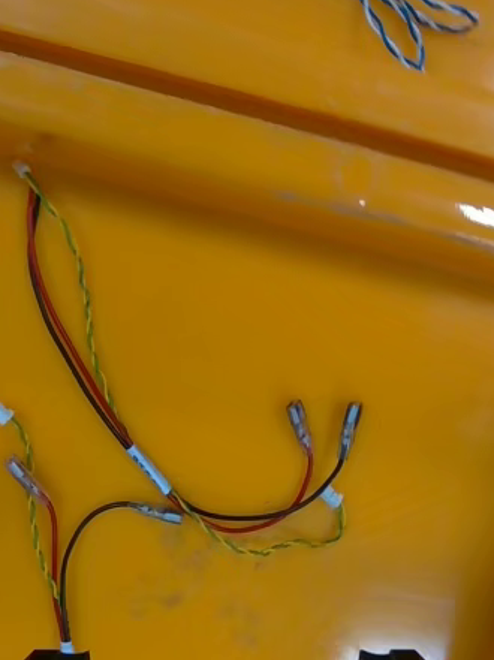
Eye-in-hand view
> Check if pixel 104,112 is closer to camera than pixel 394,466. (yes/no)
Yes.
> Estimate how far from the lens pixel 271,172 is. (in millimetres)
150 millimeters.
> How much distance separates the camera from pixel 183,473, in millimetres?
226 millimeters.
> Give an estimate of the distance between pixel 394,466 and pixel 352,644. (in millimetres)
83 millimeters.
